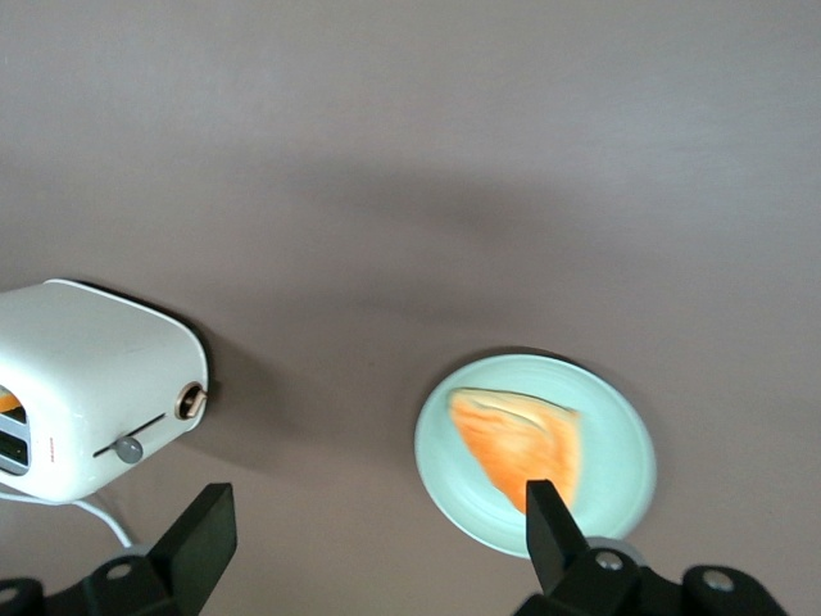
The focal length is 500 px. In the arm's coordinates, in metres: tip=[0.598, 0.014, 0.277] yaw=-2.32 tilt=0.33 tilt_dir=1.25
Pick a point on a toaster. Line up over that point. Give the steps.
Toaster: at (90, 386)
Spot straight below the gripper: (506, 286)
Offset right in the picture ≈ -0.312 m
Offset up in the picture ≈ -0.066 m
Picture right, in the arm's axes = (cos(yaw), sin(yaw)) = (cos(-2.32), sin(-2.32)) = (-0.681, -0.732)
Picture up, in the arm's axes = (-sin(yaw), cos(yaw)) = (0.732, -0.681)
Move = offset right × picture right + offset up × picture up = -0.312 × (-0.681, -0.732) + (-0.066) × (0.732, -0.681) = (0.164, 0.273) m
New position = tip + move = (0.598, 0.014) + (0.164, 0.273) = (0.762, 0.287) m
Distance to move = √(0.164² + 0.273²) = 0.318 m
Already lined up (within 0.02 m)? 0.318 ≥ 0.02, so no
